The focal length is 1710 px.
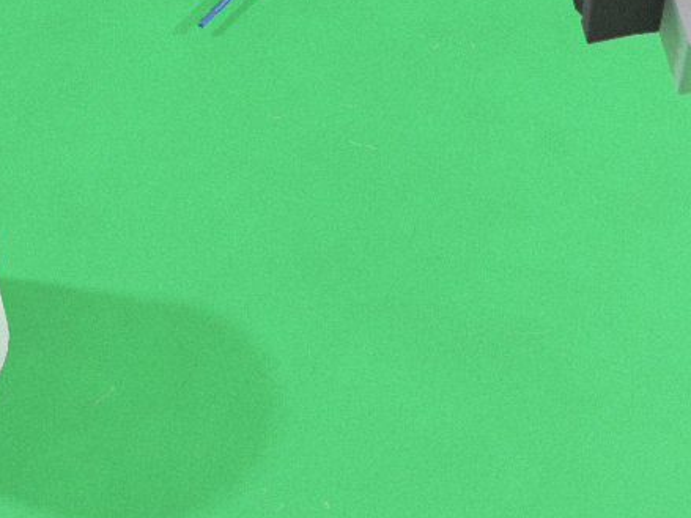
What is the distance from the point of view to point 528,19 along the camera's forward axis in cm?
74.9

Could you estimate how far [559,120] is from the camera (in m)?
0.70

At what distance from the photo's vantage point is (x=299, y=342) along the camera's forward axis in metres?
0.63

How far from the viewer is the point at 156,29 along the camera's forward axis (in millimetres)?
748
